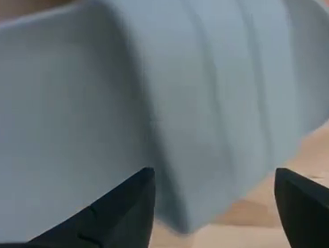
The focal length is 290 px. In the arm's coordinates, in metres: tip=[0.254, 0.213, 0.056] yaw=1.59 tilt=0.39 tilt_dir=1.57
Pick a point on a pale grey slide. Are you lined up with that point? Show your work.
Pale grey slide: pixel (178, 87)
Where the gripper would land: (186, 143)
Gap right in the image ≈ -0.003 m
Gap up in the image ≈ 0.028 m
Image right, in the arm's axes = (cos(yaw), sin(yaw)) = (cos(1.59), sin(1.59)) = (-0.019, 1.000)
Image up, in the arm's axes = (-sin(yaw), cos(yaw)) = (-1.000, -0.019)
Move = gap right · image right + gap up · image up = -0.003 · (-0.019, 1.000) + 0.028 · (-1.000, -0.019) = (-0.028, -0.004) m
New position = tip + move = (0.254, 0.213) + (-0.028, -0.004) = (0.226, 0.209) m
Length of the move = √((-0.028)² + (-0.004)²) = 0.028 m
Lined up (within 0.02 m)? 0.028 ≥ 0.02, so no
